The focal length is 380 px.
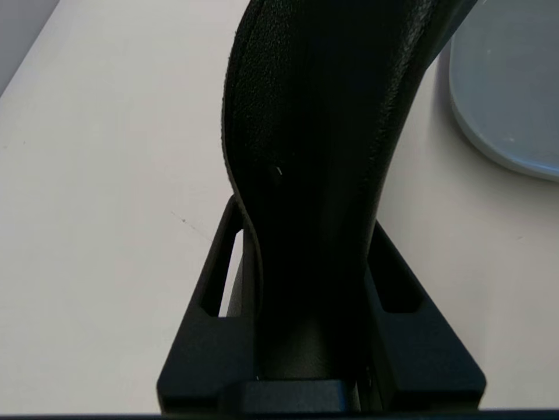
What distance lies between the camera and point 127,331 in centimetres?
16.7

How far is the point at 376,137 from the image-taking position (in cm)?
7.1

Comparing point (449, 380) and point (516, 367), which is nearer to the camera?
point (449, 380)

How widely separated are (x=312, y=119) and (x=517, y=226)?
0.148m

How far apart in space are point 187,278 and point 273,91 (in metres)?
0.124

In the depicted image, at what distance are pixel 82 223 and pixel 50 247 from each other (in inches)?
0.74

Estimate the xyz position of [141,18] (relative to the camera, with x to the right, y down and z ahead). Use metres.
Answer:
(-0.084, -0.116, 0.226)

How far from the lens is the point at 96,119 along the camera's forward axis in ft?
0.667

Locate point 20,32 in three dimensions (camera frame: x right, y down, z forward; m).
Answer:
(-0.149, -0.102, 0.211)

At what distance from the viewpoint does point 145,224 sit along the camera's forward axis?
0.183 m

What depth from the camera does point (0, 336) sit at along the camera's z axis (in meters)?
0.168

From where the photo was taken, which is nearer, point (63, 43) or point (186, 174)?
point (186, 174)

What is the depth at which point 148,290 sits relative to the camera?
0.565ft

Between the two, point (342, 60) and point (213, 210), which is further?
point (213, 210)

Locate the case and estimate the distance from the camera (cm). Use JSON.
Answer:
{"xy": [317, 133], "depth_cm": 7.1}

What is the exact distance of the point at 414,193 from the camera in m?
0.181

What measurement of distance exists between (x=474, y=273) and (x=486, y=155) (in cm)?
5.6

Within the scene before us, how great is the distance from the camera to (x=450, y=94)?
0.189m
